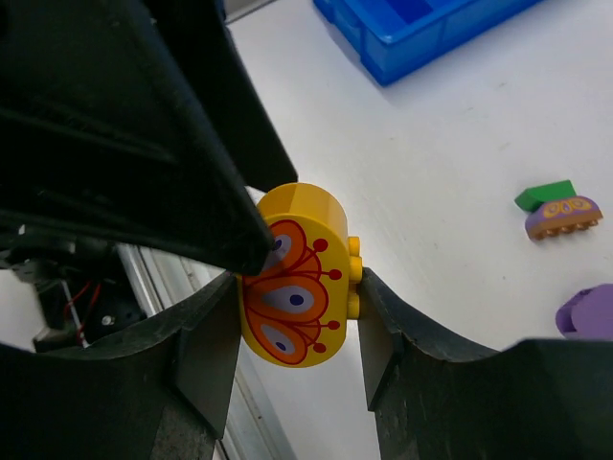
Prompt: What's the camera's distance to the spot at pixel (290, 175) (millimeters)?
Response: 169 mm

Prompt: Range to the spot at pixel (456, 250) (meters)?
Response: 0.42 m

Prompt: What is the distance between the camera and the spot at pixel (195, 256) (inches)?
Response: 4 in

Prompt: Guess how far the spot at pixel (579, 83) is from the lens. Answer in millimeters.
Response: 466 mm

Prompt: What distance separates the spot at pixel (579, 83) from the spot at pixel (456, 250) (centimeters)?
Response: 28 cm

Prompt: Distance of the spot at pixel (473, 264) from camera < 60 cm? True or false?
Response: true

